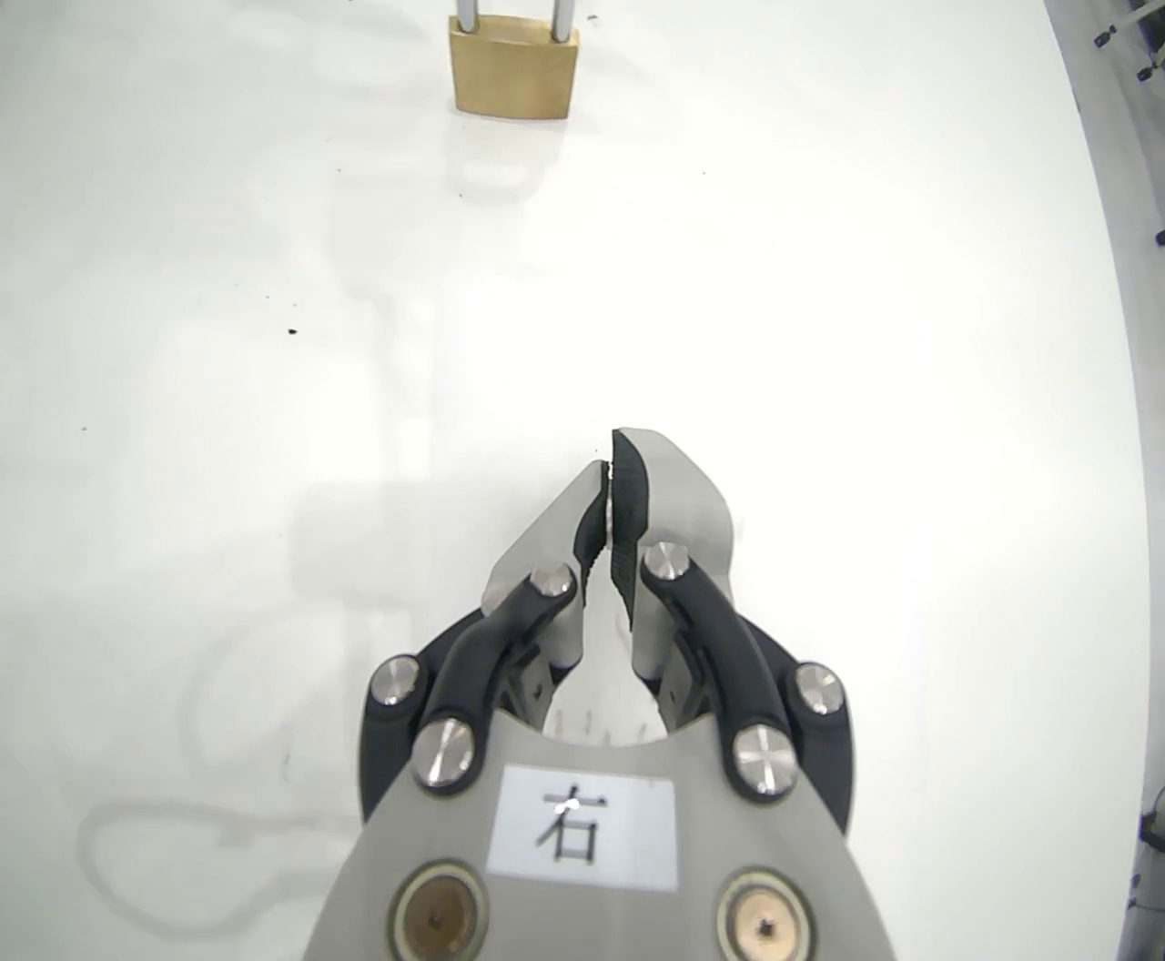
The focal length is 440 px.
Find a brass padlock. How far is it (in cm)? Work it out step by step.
Location: (512, 77)
Edge pixels: (450, 60), (576, 60)
Apparent span = 576 - 450 = 126 px
Real span ~ 4.5 cm
Depth = focal length * real span / apparent span = 440 * 4.5 / 126 = 15.7 cm
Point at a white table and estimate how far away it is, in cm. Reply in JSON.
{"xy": [863, 271], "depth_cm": 19.5}
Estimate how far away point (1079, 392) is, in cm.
21.9
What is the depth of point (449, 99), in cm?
16.6
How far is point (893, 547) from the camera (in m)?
0.181
